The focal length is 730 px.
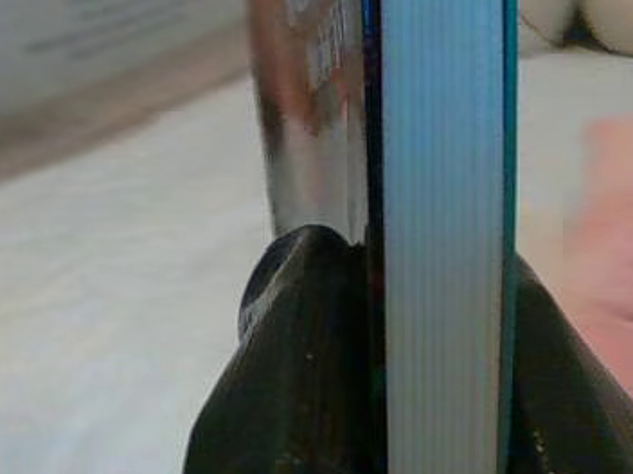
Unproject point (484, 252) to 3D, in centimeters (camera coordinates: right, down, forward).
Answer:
(1.5, 0.1, 6.4)

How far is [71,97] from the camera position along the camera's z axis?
837 millimetres

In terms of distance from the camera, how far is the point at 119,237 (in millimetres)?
623

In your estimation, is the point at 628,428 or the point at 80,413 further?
the point at 80,413

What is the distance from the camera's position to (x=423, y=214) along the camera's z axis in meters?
0.063

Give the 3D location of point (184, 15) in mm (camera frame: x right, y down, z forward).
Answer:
(-189, -317, 1019)

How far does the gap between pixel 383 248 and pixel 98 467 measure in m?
0.371

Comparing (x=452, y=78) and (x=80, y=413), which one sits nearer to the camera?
(x=452, y=78)

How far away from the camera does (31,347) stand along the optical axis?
0.490 metres

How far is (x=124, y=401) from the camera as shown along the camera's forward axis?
43.7 centimetres

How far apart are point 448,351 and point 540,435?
0.034 feet

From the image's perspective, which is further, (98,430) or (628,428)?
(98,430)

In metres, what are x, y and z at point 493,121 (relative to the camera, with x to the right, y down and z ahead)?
(0.016, -0.010, 0.063)

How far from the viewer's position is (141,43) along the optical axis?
0.936m

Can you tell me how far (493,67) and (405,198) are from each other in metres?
0.014

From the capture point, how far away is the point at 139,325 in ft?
1.659

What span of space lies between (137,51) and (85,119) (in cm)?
13.4

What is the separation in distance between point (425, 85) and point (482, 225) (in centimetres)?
1.3

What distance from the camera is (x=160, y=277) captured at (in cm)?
55.9

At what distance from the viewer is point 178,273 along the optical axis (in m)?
0.563
